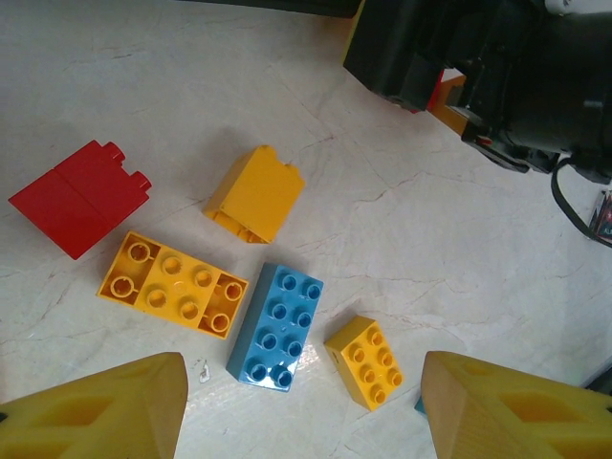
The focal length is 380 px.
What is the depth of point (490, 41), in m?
0.147
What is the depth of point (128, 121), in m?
0.185
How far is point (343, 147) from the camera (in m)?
0.248
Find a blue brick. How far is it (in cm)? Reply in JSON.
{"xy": [277, 325], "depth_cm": 20.1}
